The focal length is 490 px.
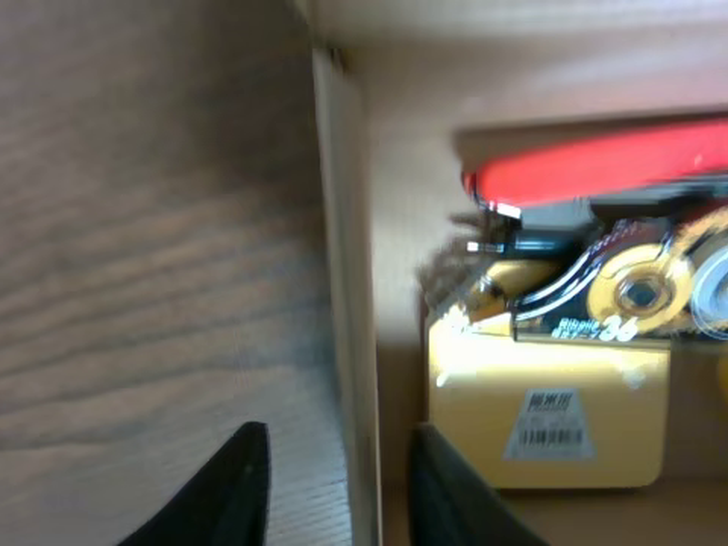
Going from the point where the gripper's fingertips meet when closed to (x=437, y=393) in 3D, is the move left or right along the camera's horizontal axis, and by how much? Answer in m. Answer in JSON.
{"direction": "right", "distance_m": 0.032}

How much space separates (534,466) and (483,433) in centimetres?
2.2

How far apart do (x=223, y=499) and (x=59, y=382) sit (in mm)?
158

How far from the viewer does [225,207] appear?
6.84 inches

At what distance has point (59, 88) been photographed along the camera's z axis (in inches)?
6.58

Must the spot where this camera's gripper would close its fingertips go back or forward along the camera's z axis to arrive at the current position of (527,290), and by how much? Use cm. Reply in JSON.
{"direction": "forward", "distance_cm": 6.4}

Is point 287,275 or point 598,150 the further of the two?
point 287,275

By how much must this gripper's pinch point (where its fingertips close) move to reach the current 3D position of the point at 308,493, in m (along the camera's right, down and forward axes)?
(-0.015, 0.052, 0.096)

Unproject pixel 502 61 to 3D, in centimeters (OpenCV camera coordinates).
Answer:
(4.6, -7.0, 16.6)

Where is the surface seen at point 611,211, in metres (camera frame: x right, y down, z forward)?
(0.076, -0.019, 0.155)

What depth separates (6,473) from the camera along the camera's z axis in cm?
19.0

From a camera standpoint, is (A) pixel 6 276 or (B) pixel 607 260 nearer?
(B) pixel 607 260

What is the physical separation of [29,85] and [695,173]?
0.223m

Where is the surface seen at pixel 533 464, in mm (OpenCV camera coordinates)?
(59, 67, 175)

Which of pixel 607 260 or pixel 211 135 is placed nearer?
pixel 607 260

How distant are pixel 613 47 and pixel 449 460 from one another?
15.3 centimetres

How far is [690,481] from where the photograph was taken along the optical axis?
0.606 ft

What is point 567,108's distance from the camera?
0.557ft

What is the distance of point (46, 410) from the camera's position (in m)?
0.186

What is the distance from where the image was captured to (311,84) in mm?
168

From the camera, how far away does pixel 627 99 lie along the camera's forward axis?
16.9 centimetres

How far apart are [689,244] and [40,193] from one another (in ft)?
0.706

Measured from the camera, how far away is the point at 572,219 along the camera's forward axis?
15.5cm

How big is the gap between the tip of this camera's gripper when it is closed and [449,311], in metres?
0.082

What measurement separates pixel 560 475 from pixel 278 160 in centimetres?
14.8
